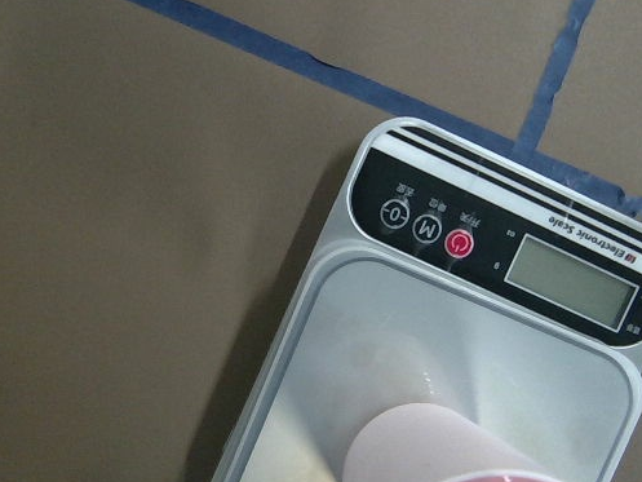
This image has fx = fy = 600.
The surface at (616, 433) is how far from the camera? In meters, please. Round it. About 0.25 meters
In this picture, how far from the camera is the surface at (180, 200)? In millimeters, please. About 256 millimeters
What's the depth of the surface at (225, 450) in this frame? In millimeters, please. About 245 millimeters
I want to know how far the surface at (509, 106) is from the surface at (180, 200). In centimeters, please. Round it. About 15 centimeters
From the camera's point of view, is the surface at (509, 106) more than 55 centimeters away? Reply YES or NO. NO
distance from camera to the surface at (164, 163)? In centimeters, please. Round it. About 25 centimeters
